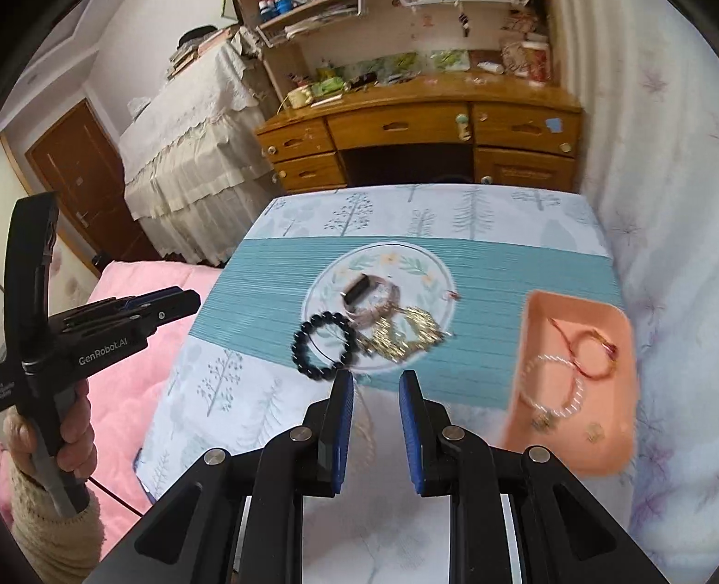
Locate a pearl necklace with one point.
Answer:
(367, 423)

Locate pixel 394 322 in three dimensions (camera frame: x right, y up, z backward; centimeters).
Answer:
(4.2, -3.7, -33.9)

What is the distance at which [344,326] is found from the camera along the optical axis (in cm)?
34.5

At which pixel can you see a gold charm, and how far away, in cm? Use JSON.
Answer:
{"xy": [594, 432], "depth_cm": 18.3}

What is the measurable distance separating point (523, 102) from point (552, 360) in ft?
2.50

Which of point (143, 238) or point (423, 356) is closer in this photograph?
point (423, 356)

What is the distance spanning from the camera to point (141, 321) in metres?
0.13

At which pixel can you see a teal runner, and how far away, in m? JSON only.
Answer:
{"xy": [501, 275], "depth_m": 0.334}

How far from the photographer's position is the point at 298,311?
39.9cm

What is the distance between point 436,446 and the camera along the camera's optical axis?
73 mm

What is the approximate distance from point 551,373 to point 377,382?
0.19 meters

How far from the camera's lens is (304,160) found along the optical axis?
3.519 ft

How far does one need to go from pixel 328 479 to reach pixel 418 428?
3.3 cm

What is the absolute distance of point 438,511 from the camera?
19.8 cm

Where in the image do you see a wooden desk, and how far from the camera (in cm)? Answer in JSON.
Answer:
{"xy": [409, 127], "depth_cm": 81.4}

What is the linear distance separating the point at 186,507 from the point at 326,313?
0.32 metres

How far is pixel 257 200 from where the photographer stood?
1.25 m

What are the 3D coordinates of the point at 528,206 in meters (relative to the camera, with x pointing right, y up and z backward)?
(0.276, 0.147, -0.395)

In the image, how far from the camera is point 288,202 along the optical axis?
1.996ft

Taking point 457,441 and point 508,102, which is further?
point 508,102

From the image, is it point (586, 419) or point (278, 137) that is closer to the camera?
point (586, 419)

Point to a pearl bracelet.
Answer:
[554,357]

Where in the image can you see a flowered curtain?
(663, 224)
